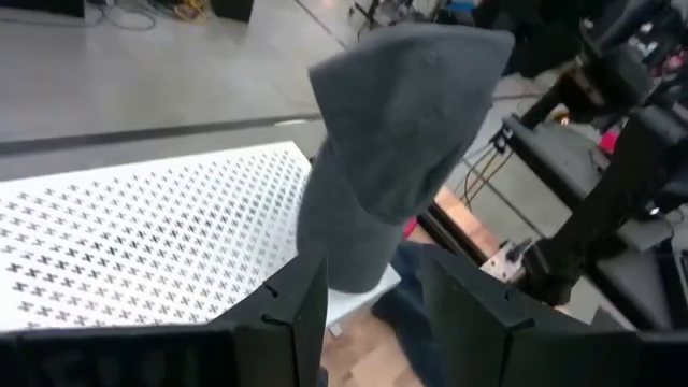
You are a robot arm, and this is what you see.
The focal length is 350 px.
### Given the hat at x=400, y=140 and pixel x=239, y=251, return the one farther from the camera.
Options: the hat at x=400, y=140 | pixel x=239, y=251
pixel x=239, y=251

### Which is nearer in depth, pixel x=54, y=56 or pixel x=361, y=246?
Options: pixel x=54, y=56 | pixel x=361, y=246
pixel x=361, y=246

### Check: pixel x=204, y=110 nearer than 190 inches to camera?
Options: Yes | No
Yes

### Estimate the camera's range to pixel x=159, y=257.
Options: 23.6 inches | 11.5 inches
11.5 inches

